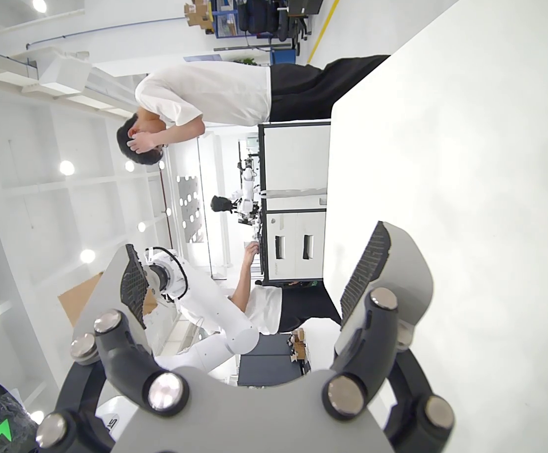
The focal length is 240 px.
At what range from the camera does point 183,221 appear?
7.595m

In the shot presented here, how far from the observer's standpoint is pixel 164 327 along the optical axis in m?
6.591

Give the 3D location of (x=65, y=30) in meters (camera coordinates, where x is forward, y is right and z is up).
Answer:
(4.477, -4.404, 4.186)

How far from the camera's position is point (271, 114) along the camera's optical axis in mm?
1060

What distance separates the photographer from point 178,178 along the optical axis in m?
7.342

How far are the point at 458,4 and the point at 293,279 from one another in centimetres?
108.5

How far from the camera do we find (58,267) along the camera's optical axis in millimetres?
5667

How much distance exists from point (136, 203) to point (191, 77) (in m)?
7.292

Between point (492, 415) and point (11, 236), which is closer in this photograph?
point (492, 415)

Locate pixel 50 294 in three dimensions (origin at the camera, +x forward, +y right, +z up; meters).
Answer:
(5.404, -5.678, -1.707)

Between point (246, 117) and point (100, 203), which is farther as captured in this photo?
point (100, 203)

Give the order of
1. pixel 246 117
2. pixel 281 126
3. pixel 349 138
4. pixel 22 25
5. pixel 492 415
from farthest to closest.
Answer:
pixel 22 25 > pixel 246 117 > pixel 281 126 > pixel 349 138 > pixel 492 415

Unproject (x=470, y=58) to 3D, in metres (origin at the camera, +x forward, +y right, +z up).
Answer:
(0.232, 0.197, 0.168)

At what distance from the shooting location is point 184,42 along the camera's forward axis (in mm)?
5147

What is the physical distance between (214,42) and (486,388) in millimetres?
6864

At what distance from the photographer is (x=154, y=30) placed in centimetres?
493.3

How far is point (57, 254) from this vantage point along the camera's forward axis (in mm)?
5660

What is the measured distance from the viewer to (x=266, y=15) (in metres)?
3.481

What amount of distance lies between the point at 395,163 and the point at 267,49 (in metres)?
5.786

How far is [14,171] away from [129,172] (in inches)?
110.48

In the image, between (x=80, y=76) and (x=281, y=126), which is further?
(x=80, y=76)

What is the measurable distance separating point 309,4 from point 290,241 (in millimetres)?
3507

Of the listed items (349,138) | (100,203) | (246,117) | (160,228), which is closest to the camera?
(349,138)
